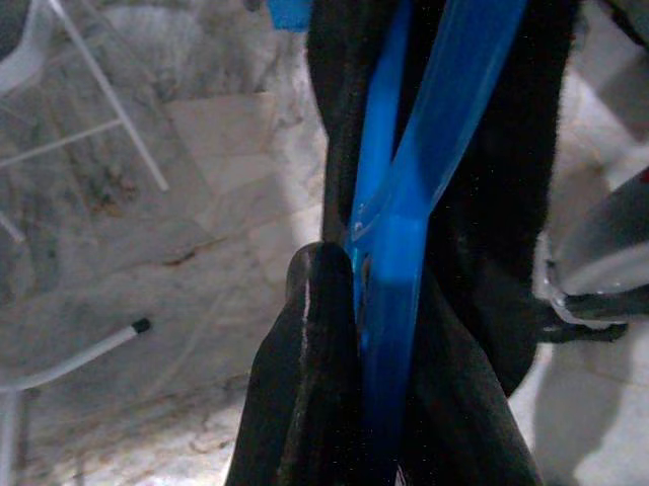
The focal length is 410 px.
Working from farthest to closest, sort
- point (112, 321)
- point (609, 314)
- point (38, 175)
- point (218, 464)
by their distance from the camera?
1. point (38, 175)
2. point (112, 321)
3. point (218, 464)
4. point (609, 314)

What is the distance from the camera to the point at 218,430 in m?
0.755

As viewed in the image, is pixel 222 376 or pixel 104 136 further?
pixel 104 136

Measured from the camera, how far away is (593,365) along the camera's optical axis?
0.681 meters

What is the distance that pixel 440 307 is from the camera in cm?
6.7

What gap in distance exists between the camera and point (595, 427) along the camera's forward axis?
2.124 feet

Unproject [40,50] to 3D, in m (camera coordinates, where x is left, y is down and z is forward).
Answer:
(0.505, -0.340, 0.716)

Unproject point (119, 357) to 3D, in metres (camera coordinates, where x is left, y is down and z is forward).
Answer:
(0.432, 0.242, 0.847)

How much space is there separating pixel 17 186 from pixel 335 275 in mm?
1316

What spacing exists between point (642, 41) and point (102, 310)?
1390mm

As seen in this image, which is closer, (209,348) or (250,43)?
(209,348)

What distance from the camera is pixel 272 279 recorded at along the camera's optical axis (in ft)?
2.809

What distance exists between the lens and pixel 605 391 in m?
0.664

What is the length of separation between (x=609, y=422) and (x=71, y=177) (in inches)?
50.61

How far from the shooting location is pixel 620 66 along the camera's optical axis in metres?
0.940

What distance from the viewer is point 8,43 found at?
0.701 metres

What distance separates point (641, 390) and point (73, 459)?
102.4cm
